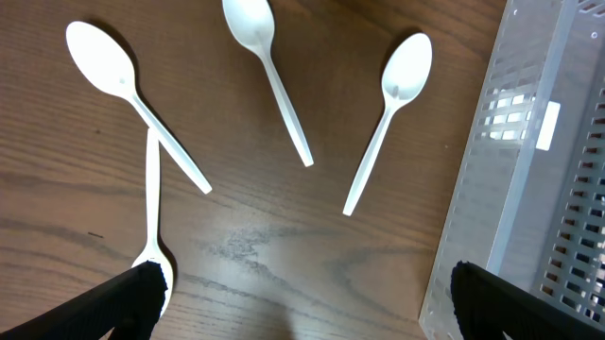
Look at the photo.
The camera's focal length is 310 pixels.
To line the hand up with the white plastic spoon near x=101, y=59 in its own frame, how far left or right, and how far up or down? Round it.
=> In the gripper frame, pointing the fingers straight at the white plastic spoon near x=101, y=59 calls for a shift of 17 centimetres to the left and 4 centimetres up.
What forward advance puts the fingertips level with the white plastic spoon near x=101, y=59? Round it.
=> To be level with the white plastic spoon near x=101, y=59, the gripper must still advance 19 centimetres.
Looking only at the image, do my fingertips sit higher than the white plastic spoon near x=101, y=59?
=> No.
